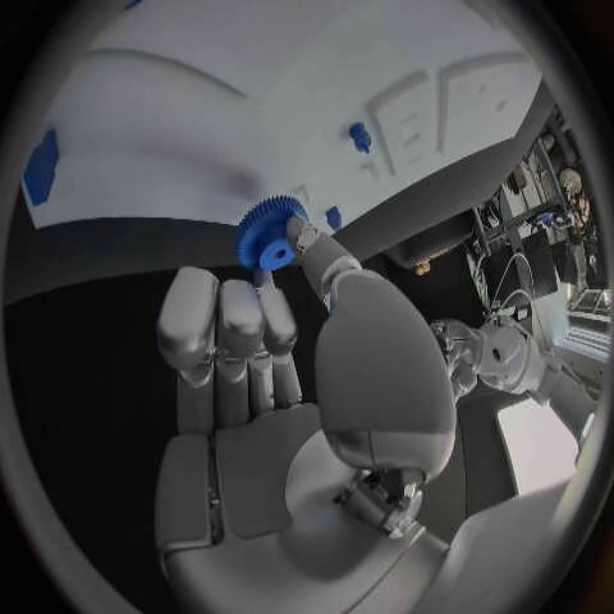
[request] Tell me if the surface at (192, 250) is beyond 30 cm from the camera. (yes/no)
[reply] No
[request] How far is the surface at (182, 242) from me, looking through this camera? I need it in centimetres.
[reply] About 16.4 cm
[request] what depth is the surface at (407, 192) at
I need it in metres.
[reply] About 0.234 m
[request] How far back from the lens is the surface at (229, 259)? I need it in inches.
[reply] About 9.8 in
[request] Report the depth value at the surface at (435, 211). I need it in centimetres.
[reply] About 35.0 cm
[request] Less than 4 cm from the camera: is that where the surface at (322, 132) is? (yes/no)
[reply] No
